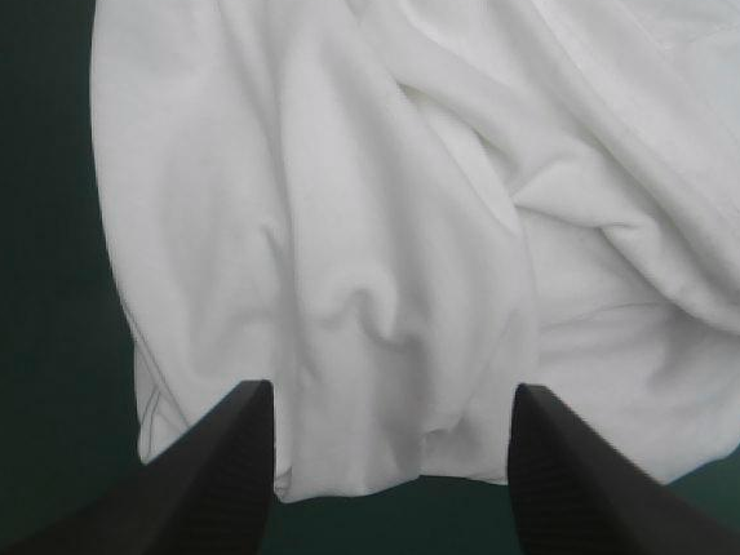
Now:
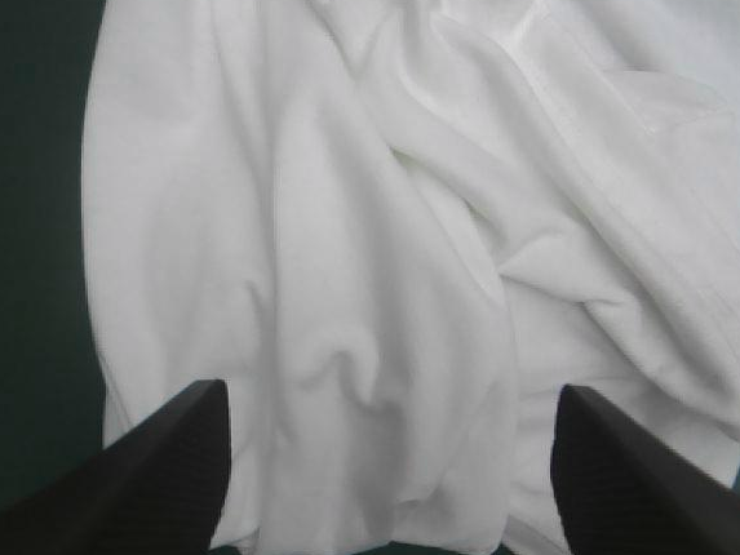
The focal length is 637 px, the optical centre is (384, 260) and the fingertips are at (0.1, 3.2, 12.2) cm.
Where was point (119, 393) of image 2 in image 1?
[146, 341]
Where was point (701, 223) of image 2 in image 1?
[719, 139]
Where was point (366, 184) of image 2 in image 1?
[374, 120]
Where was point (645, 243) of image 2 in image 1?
[661, 163]
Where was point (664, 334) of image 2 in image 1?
[684, 254]
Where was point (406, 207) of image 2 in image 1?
[416, 140]
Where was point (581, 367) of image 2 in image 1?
[601, 294]
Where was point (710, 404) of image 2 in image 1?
[734, 321]
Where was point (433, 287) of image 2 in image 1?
[447, 219]
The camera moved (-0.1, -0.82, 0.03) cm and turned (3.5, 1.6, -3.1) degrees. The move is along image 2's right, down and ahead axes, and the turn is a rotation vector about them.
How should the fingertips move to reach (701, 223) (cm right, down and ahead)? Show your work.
In image 1: (719, 139)
Lens distortion: small
Without the rotation = (719, 139) rotated by (-3.5, -1.6, 3.1) degrees = (699, 198)
Parallax in y = 198 - 223 = -25 px
Pixels from centre = 198 - 260 = -62 px
Depth = (focal length * move down - pixels from centre * move ahead) / parallax = (637 * (-0.82) - (-62) * 0.03) / (-25) = (-522.34 - (-1.86)) / (-25) = -520.48 / (-25) = 20.8 cm
Right of the camera = (x - centre x) * depth / focal length = (701 - 384) * 20.8 / 637 = 10.4 cm
Down from the camera = (y - centre y) * depth / focal length = (223 - 260) * 20.8 / 637 = -1.2 cm
From the fingertips = (right, down, depth) - fingertips = (10.4, -1.2, 20.8) - (0.1, 3.2, 12.2) = (10.3, -4.4, 8.6) cm
Would the fingertips close on that exact spot? no
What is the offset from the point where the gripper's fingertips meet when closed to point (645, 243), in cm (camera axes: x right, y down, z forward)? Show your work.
In image 1: (661, 163)
Lens distortion: small
Without the rotation = (661, 163) rotated by (-3.5, -1.6, 3.1) degrees = (642, 218)
Parallax in y = 218 - 243 = -25 px
Pixels from centre = 218 - 260 = -42 px
Depth = (focal length * move down - pixels from centre * move ahead) / parallax = (637 * (-0.82) - (-42) * 0.03) / (-25) = (-522.34 - (-1.26)) / (-25) = -521.08 / (-25) = 20.8 cm
Right of the camera = (x - centre x) * depth / focal length = (645 - 384) * 20.8 / 637 = 8.5 cm
Down from the camera = (y - centre y) * depth / focal length = (243 - 260) * 20.8 / 637 = -0.6 cm
From the fingertips = (right, down, depth) - fingertips = (8.5, -0.6, 20.8) - (0.1, 3.2, 12.2) = (8.4, -3.8, 8.6) cm
Would the fingertips close on that exact spot? no
